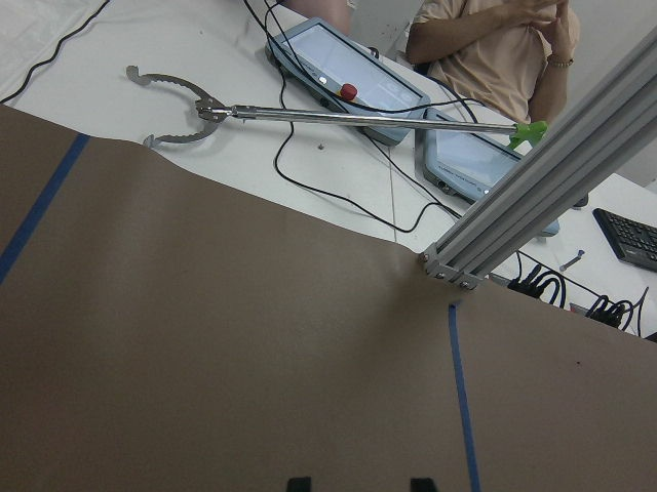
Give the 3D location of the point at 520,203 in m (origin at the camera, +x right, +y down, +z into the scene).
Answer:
(0.178, -0.042, 0.442)

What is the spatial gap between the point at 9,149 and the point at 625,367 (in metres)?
0.71

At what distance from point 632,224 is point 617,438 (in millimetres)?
775

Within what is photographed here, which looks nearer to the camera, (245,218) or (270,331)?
(270,331)

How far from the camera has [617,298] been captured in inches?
36.06

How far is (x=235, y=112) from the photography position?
0.68m

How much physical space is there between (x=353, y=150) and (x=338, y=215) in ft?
0.54

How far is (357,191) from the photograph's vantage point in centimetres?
74.6

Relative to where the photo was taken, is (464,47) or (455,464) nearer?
(455,464)

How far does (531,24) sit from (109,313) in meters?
1.43

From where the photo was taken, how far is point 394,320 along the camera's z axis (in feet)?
1.54

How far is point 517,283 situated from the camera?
70.3cm

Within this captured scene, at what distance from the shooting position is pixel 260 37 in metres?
0.89

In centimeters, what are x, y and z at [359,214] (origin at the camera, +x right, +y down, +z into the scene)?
(4.6, -5.1, 71.4)

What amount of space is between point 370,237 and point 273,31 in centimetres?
59.0

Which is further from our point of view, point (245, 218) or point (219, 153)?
point (219, 153)

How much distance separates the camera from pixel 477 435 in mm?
432

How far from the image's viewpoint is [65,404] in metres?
0.30

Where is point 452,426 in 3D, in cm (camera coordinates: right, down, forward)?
(10.9, 15.9, 42.5)

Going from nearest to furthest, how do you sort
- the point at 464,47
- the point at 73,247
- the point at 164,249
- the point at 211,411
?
the point at 211,411
the point at 73,247
the point at 164,249
the point at 464,47

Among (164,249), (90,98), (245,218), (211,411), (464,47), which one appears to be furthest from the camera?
(464,47)

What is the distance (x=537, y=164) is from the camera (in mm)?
413

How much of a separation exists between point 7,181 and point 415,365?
37.7 centimetres
